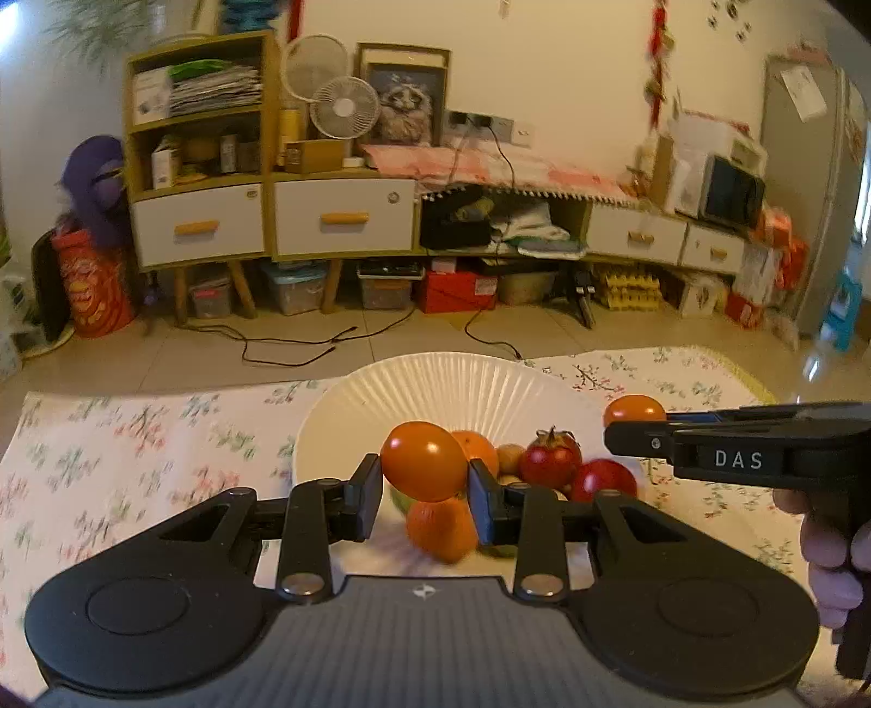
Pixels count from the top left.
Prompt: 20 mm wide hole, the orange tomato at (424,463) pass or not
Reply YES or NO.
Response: NO.

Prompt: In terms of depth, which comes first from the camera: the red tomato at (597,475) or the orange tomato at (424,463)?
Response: It looks like the orange tomato is nearer.

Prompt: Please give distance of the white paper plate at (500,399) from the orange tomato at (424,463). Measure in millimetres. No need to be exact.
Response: Best guess: 166 mm.

